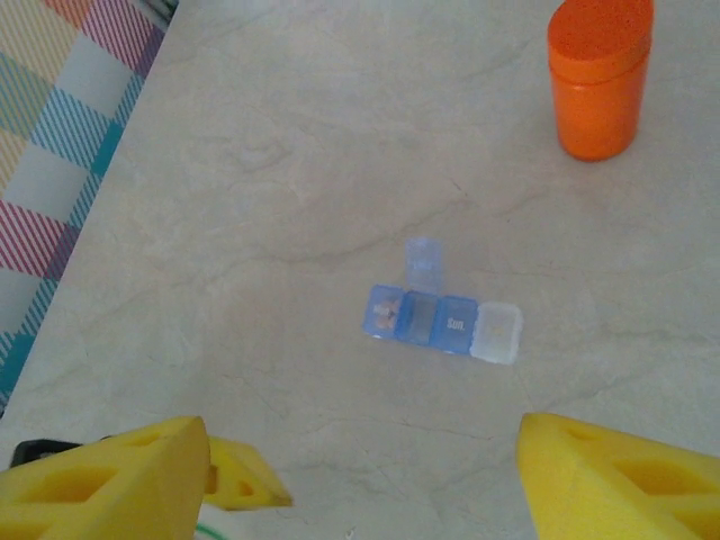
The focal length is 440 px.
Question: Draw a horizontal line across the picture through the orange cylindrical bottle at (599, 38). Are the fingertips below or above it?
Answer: The fingertips appear below the orange cylindrical bottle at (599, 38) in the picture.

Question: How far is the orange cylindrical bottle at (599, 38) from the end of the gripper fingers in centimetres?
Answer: That's about 25 cm.

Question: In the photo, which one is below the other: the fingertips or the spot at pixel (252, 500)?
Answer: The spot at pixel (252, 500) appears below the fingertips in the photo.

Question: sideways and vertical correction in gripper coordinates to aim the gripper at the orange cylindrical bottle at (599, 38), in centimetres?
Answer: The gripper should go 13 cm right and 8 cm up.

